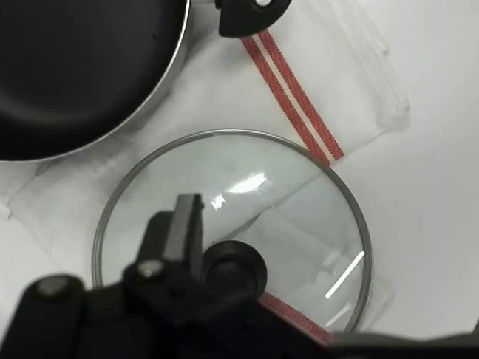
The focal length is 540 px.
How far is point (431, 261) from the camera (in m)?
0.504
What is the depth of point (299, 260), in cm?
50.1
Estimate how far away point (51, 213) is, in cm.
49.6
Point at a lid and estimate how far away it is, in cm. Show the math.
Position in the image: (279, 202)
Opposite edges: (113, 194), (370, 252)
Apparent size = sqrt((370 - 113)^2 + (252 - 194)^2) = 263 px
Actual size ≈ 24.1 cm
Distance from the camera = focal length * actual size / apparent size = 540 * 24.1 / 263 = 49.5 cm
